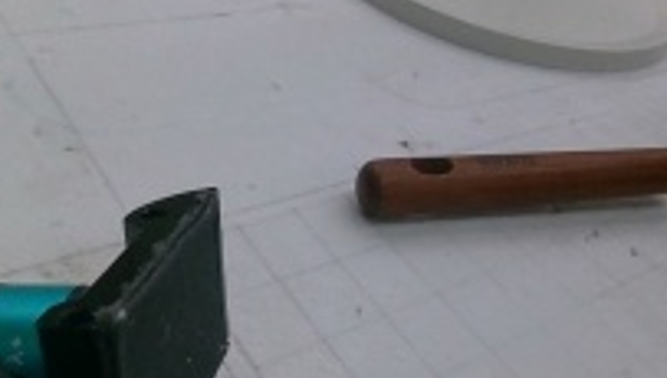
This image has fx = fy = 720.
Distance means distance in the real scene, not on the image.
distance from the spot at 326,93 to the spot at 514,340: 13.3 cm.
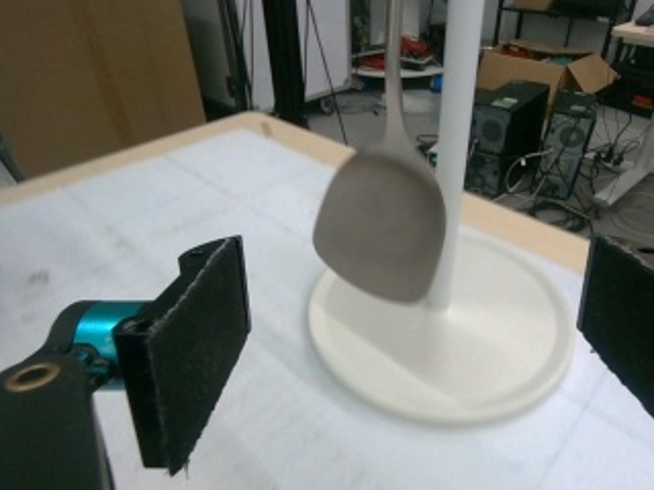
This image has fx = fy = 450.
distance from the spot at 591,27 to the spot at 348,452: 316.3 cm.
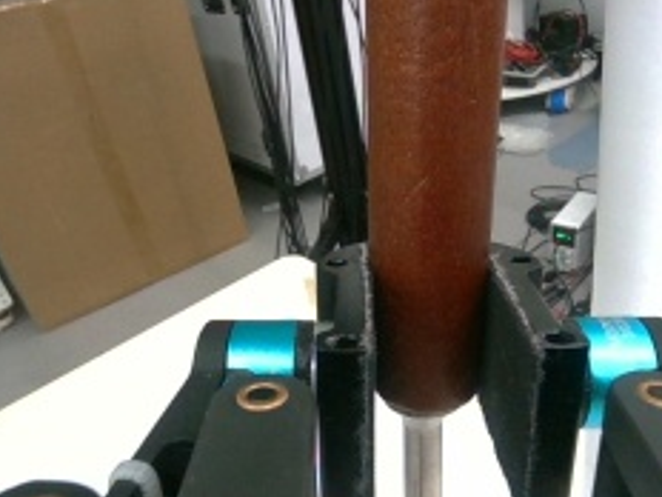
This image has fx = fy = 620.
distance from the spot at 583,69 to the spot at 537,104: 25.4 cm.
